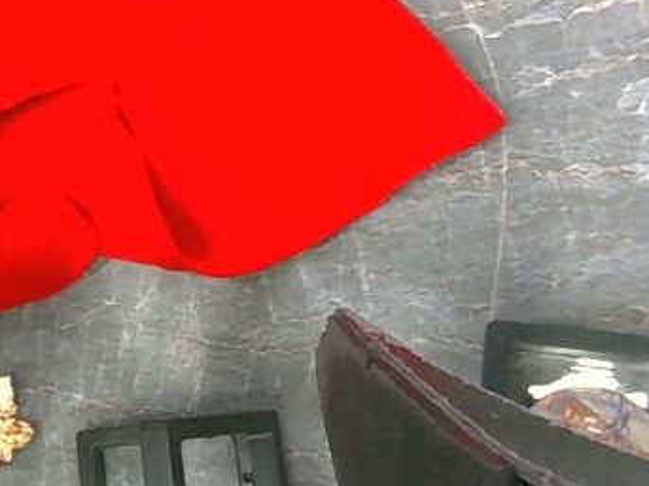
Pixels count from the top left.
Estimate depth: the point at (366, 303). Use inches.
12.0 in
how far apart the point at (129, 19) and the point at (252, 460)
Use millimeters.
185 mm
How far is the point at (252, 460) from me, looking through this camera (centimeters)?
29.2 cm
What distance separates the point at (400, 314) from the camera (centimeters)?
30.2 cm
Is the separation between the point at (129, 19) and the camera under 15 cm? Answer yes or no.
no
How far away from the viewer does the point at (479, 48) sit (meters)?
0.314 m
